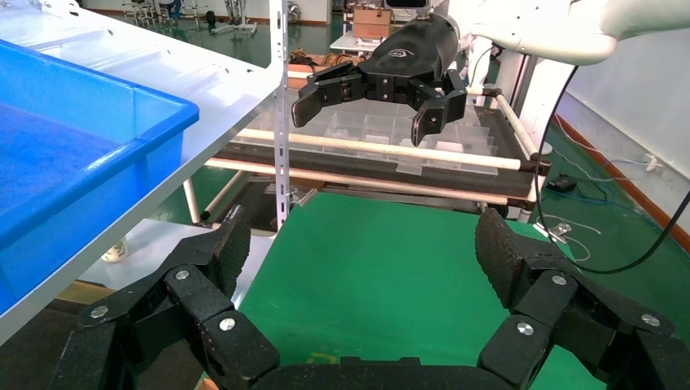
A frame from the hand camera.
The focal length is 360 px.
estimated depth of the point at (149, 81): 53.7 cm
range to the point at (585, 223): 221.2 cm
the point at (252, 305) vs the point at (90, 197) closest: the point at (90, 197)
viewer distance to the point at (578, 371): 50.5 cm
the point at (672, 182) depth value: 218.0 cm
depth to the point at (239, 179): 171.1 cm
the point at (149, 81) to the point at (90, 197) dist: 34.9 cm
